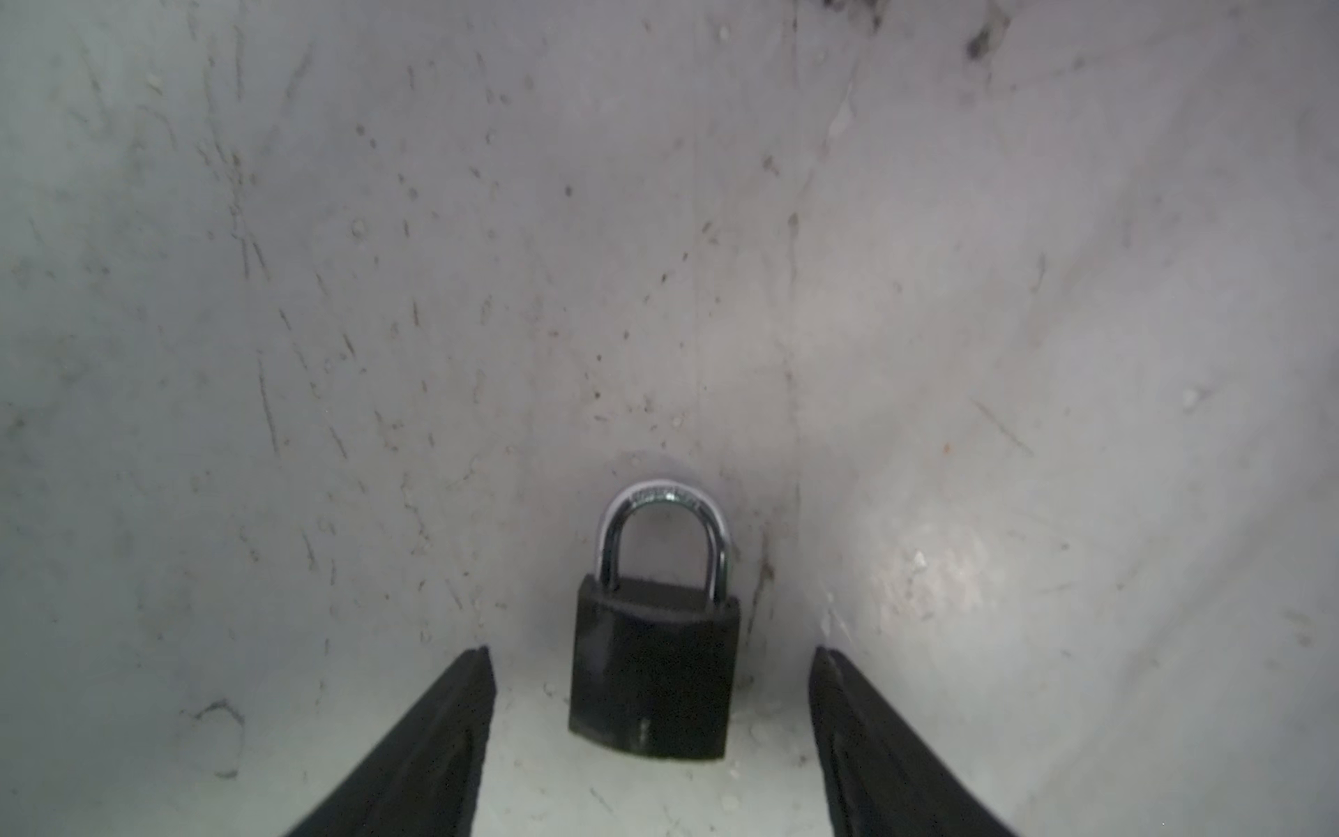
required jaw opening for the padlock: 0.031 m
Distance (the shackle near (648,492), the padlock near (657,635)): 0.025 m
